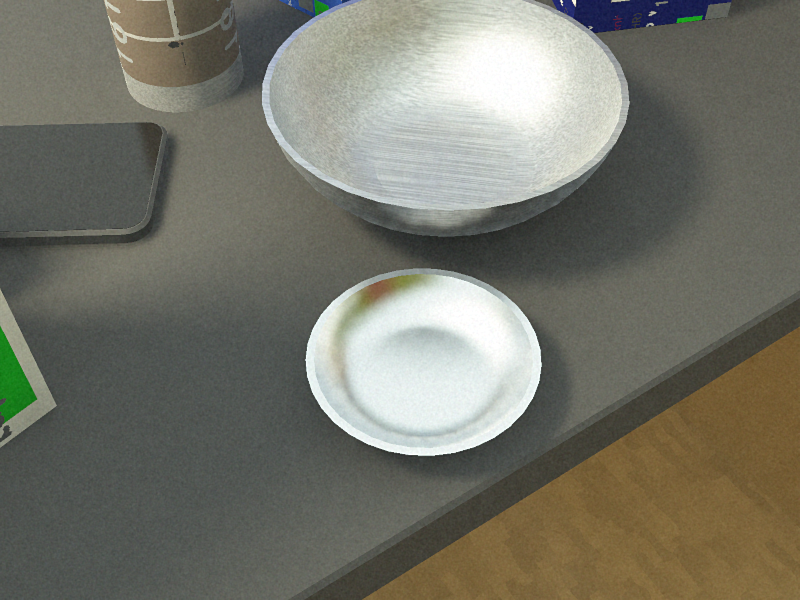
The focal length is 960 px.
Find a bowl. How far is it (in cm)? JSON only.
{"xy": [445, 110], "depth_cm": 46.0}
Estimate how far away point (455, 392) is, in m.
0.353
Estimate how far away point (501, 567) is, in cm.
101.2
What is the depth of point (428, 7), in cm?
45.6
